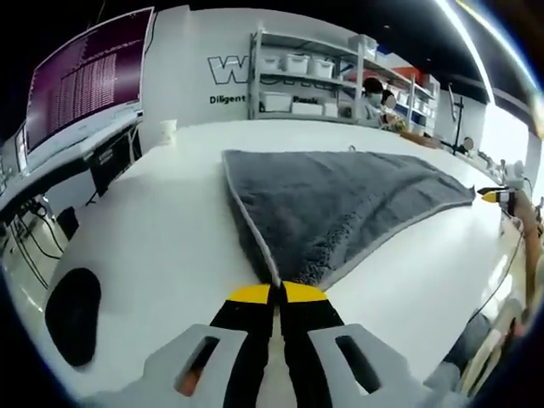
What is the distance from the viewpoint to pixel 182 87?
1912mm

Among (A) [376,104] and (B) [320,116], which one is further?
(B) [320,116]

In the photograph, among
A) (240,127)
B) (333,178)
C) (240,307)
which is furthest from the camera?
(240,127)

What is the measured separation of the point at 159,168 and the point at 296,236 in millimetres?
355

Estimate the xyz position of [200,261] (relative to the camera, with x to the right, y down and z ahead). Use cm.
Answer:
(-6.9, 5.3, 14.9)

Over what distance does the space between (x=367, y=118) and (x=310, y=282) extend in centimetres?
184.7

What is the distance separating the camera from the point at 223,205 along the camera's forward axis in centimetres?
22.8

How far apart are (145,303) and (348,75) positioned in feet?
11.79

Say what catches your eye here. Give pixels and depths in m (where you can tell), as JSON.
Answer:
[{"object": "grey towel", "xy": [340, 200], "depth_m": 0.229}, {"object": "big white table", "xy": [161, 229], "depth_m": 0.179}, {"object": "monitor", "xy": [81, 72]}, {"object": "white cup", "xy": [167, 133], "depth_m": 0.516}]

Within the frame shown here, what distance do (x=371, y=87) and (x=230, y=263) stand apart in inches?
80.59

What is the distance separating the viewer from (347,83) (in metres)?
1.98

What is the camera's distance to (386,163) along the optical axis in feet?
1.25

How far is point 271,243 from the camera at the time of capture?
0.16 metres

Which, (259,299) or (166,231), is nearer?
(259,299)

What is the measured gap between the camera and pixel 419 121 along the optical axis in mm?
3201

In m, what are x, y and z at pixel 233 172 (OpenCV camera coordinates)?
(-0.069, -0.052, 0.288)

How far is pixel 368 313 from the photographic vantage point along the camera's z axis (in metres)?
0.11

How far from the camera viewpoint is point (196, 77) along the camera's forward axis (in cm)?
192.2
